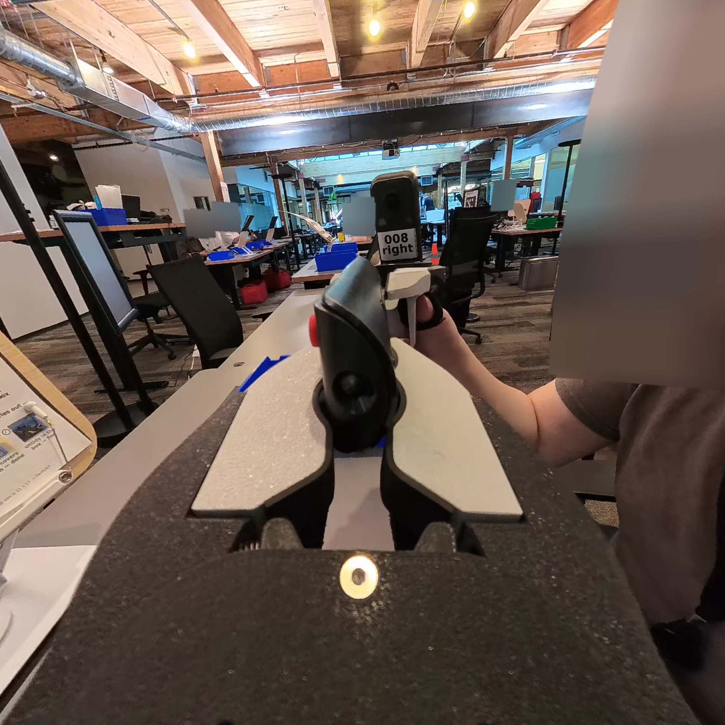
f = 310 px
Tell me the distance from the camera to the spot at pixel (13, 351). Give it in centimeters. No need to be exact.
The camera is 35 cm from the spot at pixel (13, 351).
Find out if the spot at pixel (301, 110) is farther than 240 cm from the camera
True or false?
True.
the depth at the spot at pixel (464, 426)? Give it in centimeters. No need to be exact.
I'd say 8 cm.
